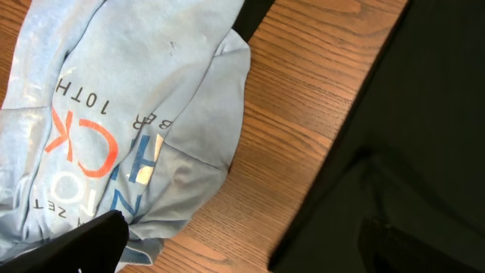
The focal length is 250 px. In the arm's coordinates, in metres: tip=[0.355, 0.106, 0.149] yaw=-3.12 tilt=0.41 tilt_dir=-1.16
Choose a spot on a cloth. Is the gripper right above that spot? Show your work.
Cloth: pixel (122, 111)
Where the gripper would land: (266, 158)
Offset right in the picture ≈ -0.131 m
Offset up in the picture ≈ 0.045 m
Picture right, in the arm's axes = (cos(yaw), sin(yaw)) = (cos(-3.12), sin(-3.12)) = (-1.000, -0.022)
Picture up, in the arm's axes = (-sin(yaw), cos(yaw)) = (0.022, -1.000)
Move = offset right · picture right + offset up · picture up = -0.131 · (-1.000, -0.022) + 0.045 · (0.022, -1.000) = (0.132, -0.042) m
Target = tip + move = (0.355, 0.106) + (0.132, -0.042) = (0.487, 0.064) m
Length of the move = √(0.132² + (-0.042)²) = 0.139 m
Lined up (within 0.02 m)? 0.139 ≥ 0.02, so no
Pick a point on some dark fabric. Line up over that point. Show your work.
Dark fabric: pixel (399, 177)
Where the gripper would land: (266, 158)
Offset right in the picture ≈ 0.126 m
Offset up in the picture ≈ -0.013 m
Picture right, in the arm's axes = (cos(yaw), sin(yaw)) = (cos(-3.12), sin(-3.12)) = (-1.000, -0.022)
Picture up, in the arm's axes = (-sin(yaw), cos(yaw)) = (0.022, -1.000)
Move = offset right · picture right + offset up · picture up = 0.126 · (-1.000, -0.022) + (-0.013) · (0.022, -1.000) = (-0.126, 0.010) m
Target = tip + move = (0.355, 0.106) + (-0.126, 0.010) = (0.229, 0.116) m
Length of the move = √((-0.126)² + 0.010²) = 0.126 m
Lined up already (within 0.02 m)? 0.126 ≥ 0.02, so no
